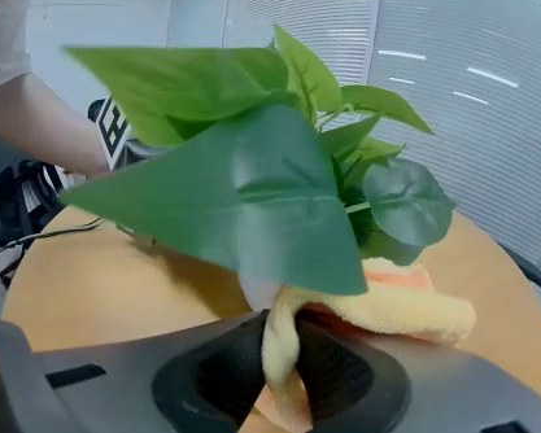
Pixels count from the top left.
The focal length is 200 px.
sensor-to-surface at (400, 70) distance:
62.3 centimetres
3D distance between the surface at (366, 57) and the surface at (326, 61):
20.5 centimetres
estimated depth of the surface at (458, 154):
59.1 centimetres
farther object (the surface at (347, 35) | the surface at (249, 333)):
the surface at (347, 35)
